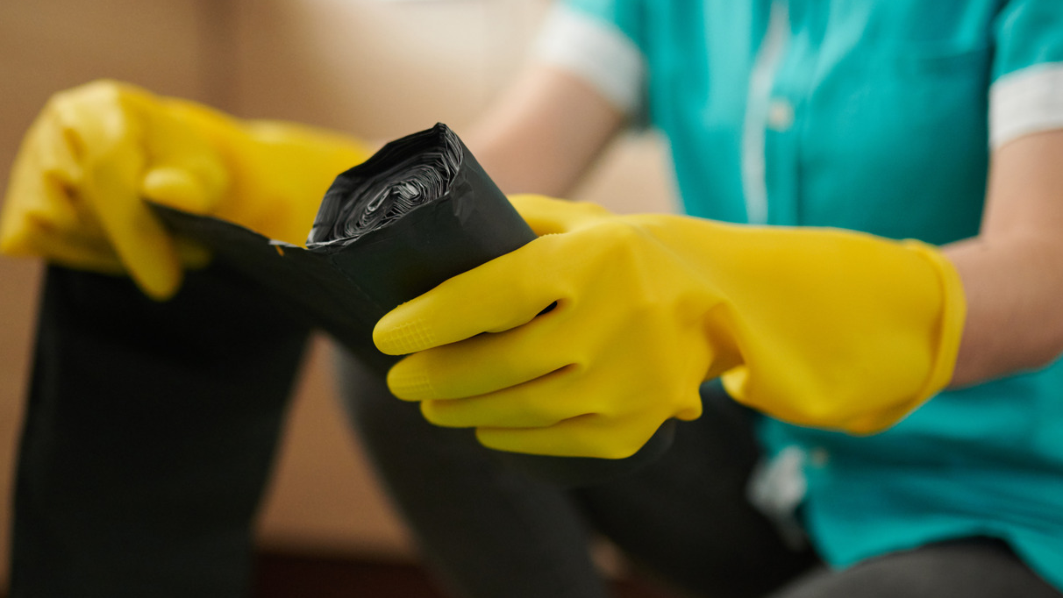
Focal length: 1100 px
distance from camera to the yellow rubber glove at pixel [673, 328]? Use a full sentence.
The camera's distance to the yellow rubber glove at pixel [673, 328] comes out to 454 mm.

